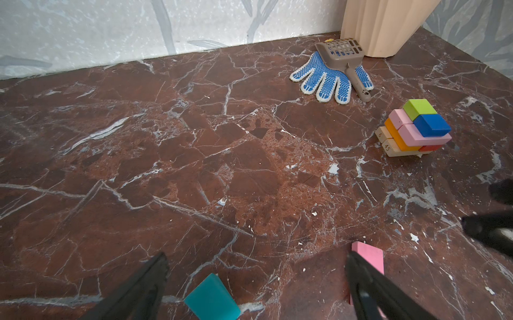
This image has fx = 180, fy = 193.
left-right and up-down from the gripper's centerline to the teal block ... 3.8 centimeters to the left, 9.1 centimeters down
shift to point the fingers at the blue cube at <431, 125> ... 25.0 centimeters to the right, 1.4 centimeters up
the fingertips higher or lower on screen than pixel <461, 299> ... higher
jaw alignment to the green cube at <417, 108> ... 24.7 centimeters to the right, 3.0 centimeters up
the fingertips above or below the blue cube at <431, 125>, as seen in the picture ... below
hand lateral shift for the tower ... 23.7 centimeters to the right
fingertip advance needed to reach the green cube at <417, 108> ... 20.9 centimeters
